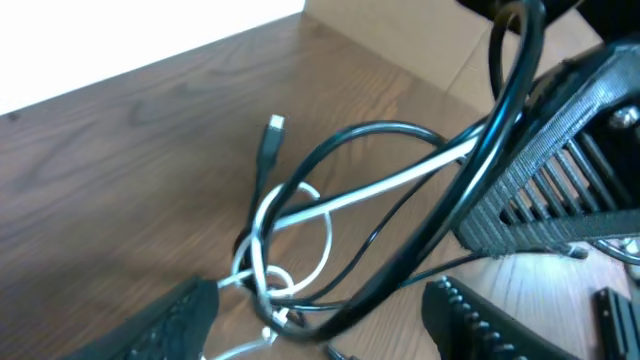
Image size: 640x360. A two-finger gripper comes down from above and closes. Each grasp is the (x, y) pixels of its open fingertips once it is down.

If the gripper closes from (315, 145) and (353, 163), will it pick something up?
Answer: No

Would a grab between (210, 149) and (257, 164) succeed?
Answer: No

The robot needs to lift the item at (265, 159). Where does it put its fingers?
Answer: [[248, 147], [288, 169]]

